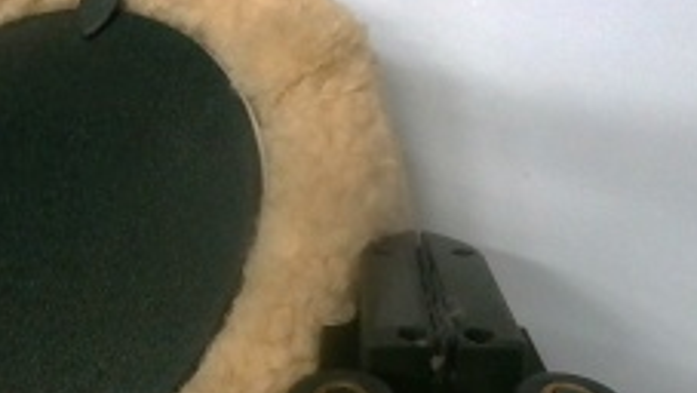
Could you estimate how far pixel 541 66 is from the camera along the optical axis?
5.26 inches

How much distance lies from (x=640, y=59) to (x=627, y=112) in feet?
0.039

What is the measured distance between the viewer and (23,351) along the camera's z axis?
0.131 m

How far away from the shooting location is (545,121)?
5.04 inches

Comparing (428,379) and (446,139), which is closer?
(428,379)

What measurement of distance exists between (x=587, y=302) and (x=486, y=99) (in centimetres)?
4.5

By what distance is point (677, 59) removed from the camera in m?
0.128

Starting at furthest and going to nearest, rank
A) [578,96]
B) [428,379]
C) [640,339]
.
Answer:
[578,96] → [640,339] → [428,379]

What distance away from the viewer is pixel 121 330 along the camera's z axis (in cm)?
12.5

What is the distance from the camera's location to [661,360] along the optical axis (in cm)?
10.4

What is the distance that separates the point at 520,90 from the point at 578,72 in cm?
1.1

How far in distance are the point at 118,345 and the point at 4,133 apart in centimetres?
7.3

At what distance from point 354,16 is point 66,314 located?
0.084 metres

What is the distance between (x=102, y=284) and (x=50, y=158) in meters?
0.041

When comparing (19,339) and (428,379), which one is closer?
(428,379)

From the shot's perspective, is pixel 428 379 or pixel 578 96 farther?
pixel 578 96

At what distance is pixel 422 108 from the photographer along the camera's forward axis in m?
0.120

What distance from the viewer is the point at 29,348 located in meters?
0.131

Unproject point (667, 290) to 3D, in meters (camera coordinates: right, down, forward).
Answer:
(0.053, 0.016, 0.109)

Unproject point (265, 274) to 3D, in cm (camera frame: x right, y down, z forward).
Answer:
(-1.4, 1.3, 11.3)

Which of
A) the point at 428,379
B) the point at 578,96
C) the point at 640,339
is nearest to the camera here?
the point at 428,379

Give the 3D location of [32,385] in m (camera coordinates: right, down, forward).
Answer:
(-0.061, 0.037, 0.126)

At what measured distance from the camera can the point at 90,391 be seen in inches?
4.70
